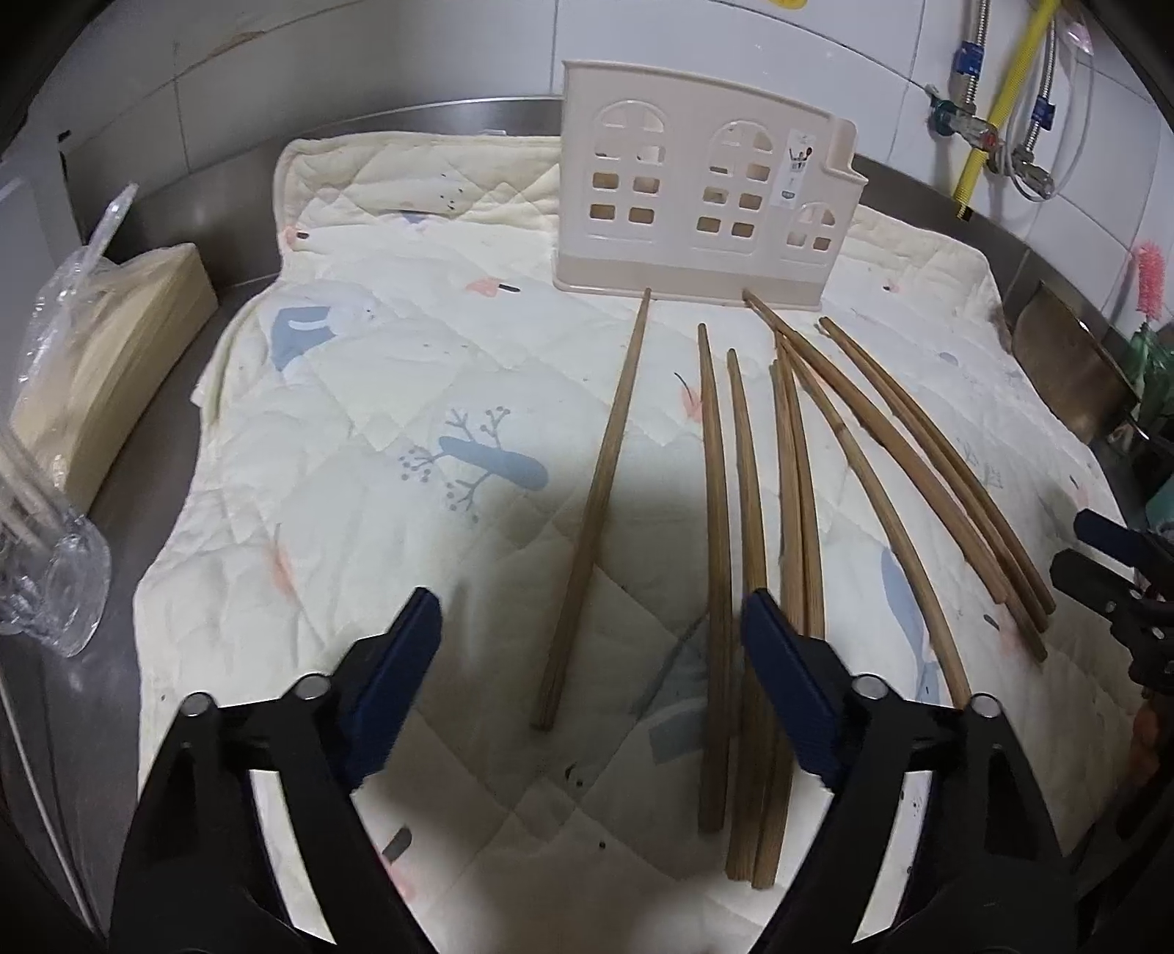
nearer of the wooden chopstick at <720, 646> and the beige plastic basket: the wooden chopstick
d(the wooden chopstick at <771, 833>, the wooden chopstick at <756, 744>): 3.1 cm
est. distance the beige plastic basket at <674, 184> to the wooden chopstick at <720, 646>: 22.4 cm
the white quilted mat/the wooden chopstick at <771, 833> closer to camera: the wooden chopstick
